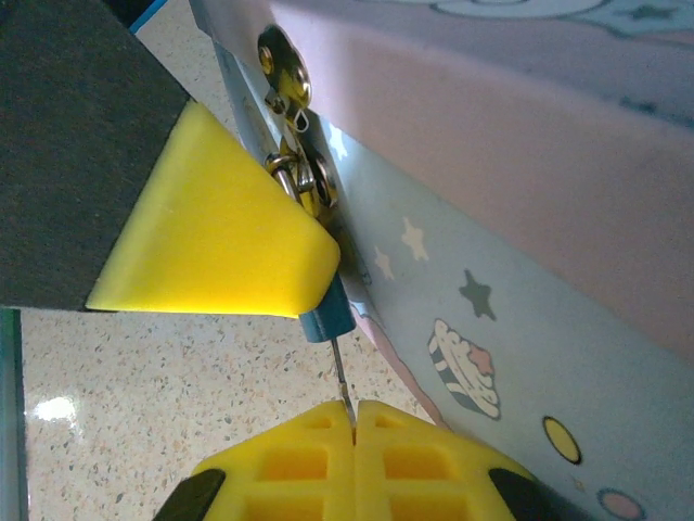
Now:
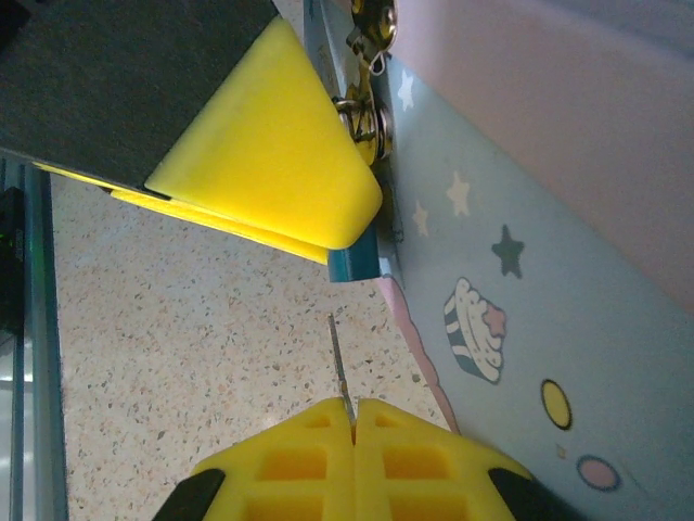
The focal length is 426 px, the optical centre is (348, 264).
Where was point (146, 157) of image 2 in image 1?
moved
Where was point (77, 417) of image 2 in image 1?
[40, 481]
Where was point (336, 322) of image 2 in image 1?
[285, 369]
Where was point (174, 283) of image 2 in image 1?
[131, 333]
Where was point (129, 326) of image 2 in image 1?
[90, 381]
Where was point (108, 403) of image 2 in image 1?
[70, 465]
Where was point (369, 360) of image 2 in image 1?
hidden
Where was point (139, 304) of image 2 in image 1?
[99, 357]
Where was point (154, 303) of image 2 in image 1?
[113, 355]
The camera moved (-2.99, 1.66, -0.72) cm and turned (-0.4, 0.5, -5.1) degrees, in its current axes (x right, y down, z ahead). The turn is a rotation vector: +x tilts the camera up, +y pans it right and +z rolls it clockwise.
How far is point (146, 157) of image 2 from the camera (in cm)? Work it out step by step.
In image 1: it moved, so can't triangulate
Estimated depth ≈ 6.8 cm
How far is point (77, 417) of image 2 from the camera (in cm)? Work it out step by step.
In image 1: (40, 481)
Lens distortion: small
Without the rotation = (40, 481) rotated by (0.4, -0.5, 5.1) degrees = (17, 450)
Shift in x = 17 - 77 = -60 px
Pixels from centre = 17 - 348 = -331 px
Depth = (focal length × move right - pixels from centre × move ahead) / shift = (426 × (-2.99) - (-331) × (-0.72)) / (-60) = (-1273.74 - 238.32) / (-60) = -1512.06 / (-60) = 25.2 cm
